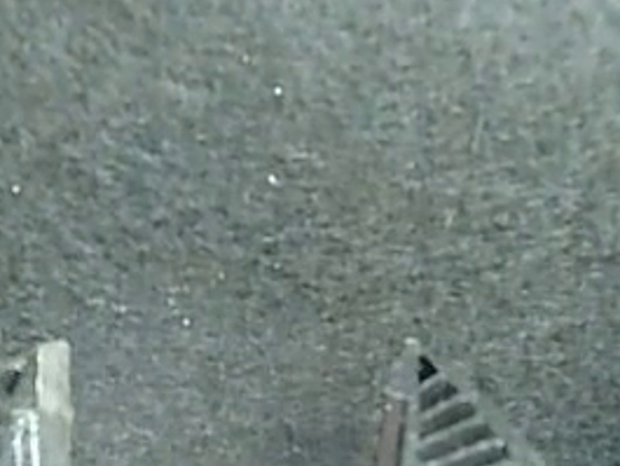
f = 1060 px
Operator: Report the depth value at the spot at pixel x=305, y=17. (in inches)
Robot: From the viewpoint of this photo, the spot at pixel x=305, y=17 is 5.5 in away.
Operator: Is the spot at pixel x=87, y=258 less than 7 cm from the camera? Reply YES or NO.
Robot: NO
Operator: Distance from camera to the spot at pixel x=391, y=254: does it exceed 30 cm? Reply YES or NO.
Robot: NO
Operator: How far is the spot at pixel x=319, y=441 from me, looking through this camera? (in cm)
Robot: The camera sees the spot at pixel x=319, y=441 at a depth of 14.1 cm.
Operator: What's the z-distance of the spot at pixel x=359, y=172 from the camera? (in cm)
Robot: The distance from the camera to the spot at pixel x=359, y=172 is 14.6 cm.
